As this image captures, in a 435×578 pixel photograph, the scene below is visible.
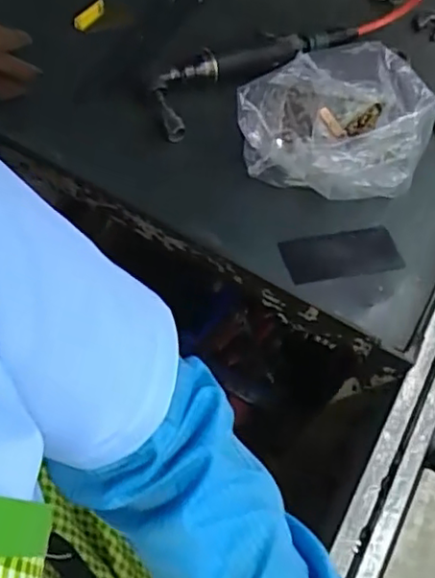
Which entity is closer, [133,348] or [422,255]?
[133,348]

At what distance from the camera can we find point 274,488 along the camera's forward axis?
1.308 ft

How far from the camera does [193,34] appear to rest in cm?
86.7

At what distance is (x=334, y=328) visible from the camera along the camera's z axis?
592 millimetres

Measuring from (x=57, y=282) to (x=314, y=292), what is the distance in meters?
0.356

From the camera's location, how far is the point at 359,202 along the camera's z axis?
644 mm

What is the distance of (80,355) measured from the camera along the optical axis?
0.298m

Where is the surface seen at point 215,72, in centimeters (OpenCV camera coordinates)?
(-0.2, -25.6, 72.1)

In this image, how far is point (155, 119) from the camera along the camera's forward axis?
697 millimetres

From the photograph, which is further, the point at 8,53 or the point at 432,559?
the point at 8,53

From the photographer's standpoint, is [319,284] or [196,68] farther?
[196,68]

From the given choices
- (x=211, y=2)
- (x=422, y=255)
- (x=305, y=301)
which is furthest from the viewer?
(x=211, y=2)

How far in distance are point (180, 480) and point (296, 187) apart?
0.375 metres

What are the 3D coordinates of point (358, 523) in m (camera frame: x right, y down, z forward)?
(0.114, 0.190, 0.509)

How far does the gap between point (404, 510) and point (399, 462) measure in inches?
1.59

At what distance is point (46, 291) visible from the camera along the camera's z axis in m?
0.266

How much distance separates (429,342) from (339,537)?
20.7cm

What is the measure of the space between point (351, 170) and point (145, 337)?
33.8 cm

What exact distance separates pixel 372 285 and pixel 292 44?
0.335m

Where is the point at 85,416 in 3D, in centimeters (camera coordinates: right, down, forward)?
(-6.6, 6.4, 31.0)

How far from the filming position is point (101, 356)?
31.0 centimetres

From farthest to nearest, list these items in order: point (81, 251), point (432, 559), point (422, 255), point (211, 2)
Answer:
point (211, 2) → point (422, 255) → point (432, 559) → point (81, 251)

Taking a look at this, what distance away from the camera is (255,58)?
28.83 inches
